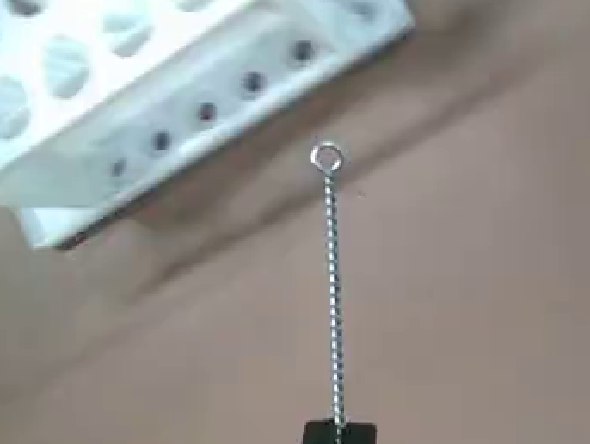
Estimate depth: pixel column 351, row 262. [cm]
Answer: 30.0 centimeters
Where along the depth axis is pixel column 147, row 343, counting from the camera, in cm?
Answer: 34.1 centimeters
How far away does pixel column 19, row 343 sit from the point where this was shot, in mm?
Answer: 371 millimeters
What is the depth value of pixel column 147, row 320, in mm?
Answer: 341 millimeters
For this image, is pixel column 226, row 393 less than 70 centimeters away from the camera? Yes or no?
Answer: yes
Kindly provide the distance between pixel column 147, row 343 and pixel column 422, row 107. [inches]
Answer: 7.0 inches
